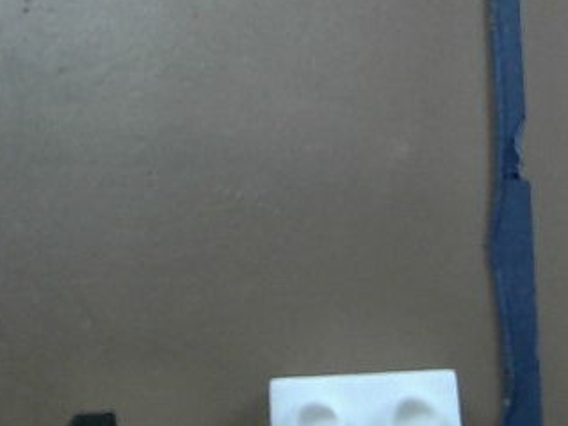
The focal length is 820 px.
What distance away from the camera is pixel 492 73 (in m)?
0.170

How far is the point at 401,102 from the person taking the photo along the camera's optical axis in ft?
0.557

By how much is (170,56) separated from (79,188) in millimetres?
34

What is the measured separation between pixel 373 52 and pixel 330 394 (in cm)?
7.3

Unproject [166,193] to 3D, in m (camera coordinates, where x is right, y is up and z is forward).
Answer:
(-0.024, 0.004, 0.170)

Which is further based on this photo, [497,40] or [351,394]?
[497,40]

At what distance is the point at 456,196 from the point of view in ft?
0.543

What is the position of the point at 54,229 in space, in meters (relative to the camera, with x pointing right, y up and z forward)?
(-0.046, -0.003, 0.170)

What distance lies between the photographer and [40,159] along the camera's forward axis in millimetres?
173

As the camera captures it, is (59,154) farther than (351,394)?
Yes

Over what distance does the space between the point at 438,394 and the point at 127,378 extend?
0.061 m

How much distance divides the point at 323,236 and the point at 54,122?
62mm

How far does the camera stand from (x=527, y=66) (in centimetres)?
16.9

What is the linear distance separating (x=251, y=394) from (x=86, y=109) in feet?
0.223

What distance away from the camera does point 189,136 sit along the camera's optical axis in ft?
0.563

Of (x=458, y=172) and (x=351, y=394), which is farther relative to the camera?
(x=458, y=172)

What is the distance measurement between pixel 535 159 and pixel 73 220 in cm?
9.5

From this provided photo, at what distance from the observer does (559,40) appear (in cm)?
17.0

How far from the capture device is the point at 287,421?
0.139m

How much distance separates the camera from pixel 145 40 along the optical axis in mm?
176

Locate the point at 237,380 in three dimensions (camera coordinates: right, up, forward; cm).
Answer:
(-0.9, -3.2, 16.2)
